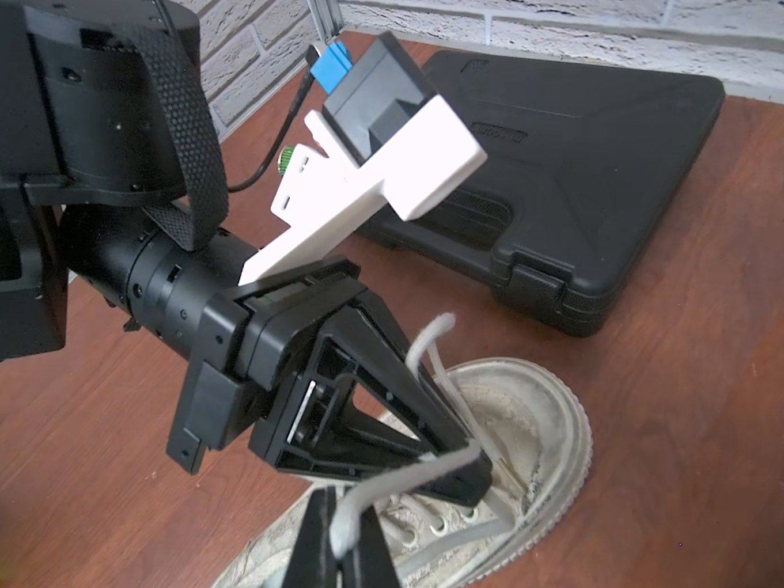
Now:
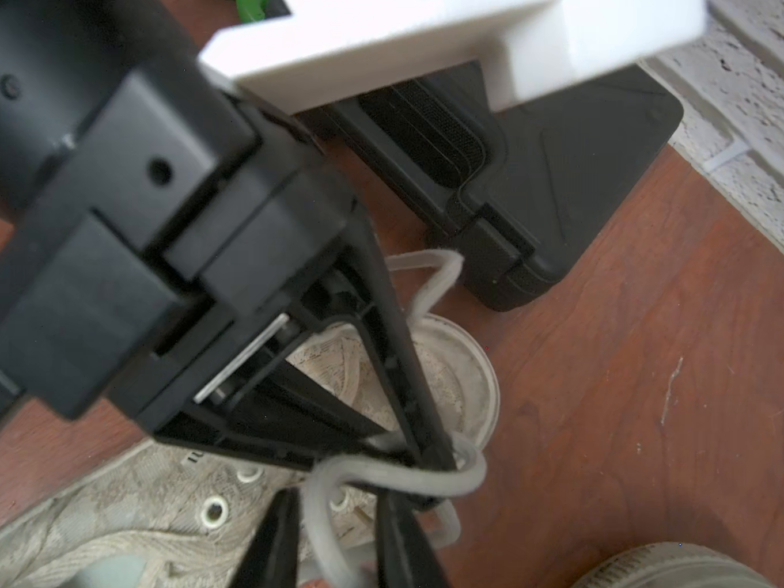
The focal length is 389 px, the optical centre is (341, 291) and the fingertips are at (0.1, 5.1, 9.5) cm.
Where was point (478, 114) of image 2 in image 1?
[494, 185]
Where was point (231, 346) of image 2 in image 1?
[294, 407]
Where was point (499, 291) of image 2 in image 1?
[568, 319]
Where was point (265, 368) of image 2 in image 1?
[324, 416]
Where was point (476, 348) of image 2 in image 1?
[540, 375]
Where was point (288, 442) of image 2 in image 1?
[360, 464]
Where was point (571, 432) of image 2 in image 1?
[720, 443]
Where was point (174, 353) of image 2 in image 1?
[271, 417]
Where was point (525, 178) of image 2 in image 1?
[547, 219]
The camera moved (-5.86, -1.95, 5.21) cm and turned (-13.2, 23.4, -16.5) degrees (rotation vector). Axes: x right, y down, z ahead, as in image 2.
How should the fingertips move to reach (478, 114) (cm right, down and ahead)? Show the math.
In image 1: (494, 185)
Lens distortion: small
Without the rotation = (494, 185) rotated by (13.2, -23.4, 16.5) degrees = (370, 122)
Disparity in x = 370 - 478 = -108 px
Pixels from centre = 370 - 341 = 29 px
Depth = (focal length · move right - pixels from centre · move ahead) / disparity = (389 · (-5.86) - 29 · 5.21) / (-108) = (-2279.54 - 151.09) / (-108) = -2430.63 / (-108) = 22.5 cm
Right of the camera ≈ 8.0 cm
Down from the camera ≈ -9.6 cm
From the fingertips = (right, down, depth) - fingertips = (8.0, -9.6, 22.5) - (0.1, 5.1, 9.5) = (7.9, -14.7, 13.0) cm
If I closed now, would that point be between the fingertips? no
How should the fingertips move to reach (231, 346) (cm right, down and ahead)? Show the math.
In image 1: (294, 407)
Lens distortion: small
Without the rotation = (294, 407) rotated by (13.2, -23.4, 16.5) degrees = (98, 280)
Disparity in x = 98 - 231 = -133 px
Pixels from centre = 98 - 341 = -243 px
Depth = (focal length · move right - pixels from centre · move ahead) / disparity = (389 · (-5.86) - (-243) · 5.21) / (-133) = (-2279.54 - (-1266.03)) / (-133) = -1013.51 / (-133) = 7.6 cm
Right of the camera = (x - centre x) · depth / focal length = (231 - 341) · 7.6 / 389 = -2.1 cm
Down from the camera = (y - centre y) · depth / focal length = (346 - 291) · 7.6 / 389 = 1.1 cm
From the fingertips = (right, down, depth) - fingertips = (-2.1, 1.1, 7.6) - (0.1, 5.1, 9.5) = (-2.2, -4.0, -1.9) cm
If I closed now, would that point be between the fingertips? no
